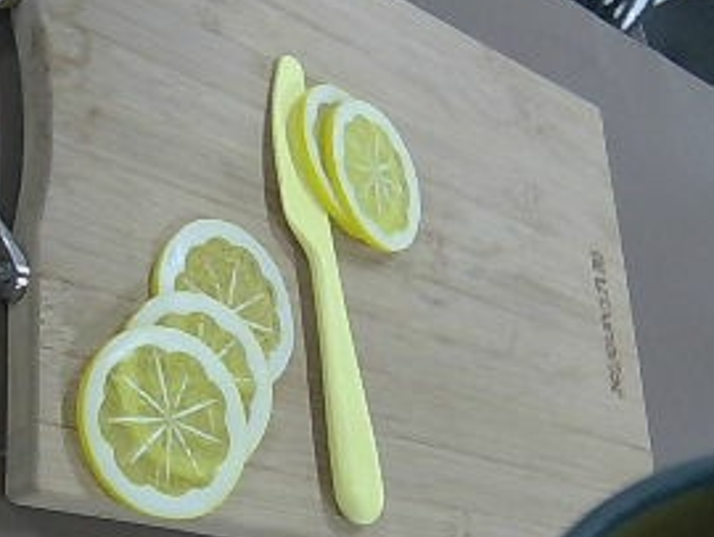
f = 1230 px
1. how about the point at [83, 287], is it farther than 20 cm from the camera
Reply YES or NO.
YES
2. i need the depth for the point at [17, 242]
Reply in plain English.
The camera is separated from the point at [17, 242] by 35.1 cm.
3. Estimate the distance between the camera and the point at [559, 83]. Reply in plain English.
The range from the camera to the point at [559, 83] is 64.9 cm.
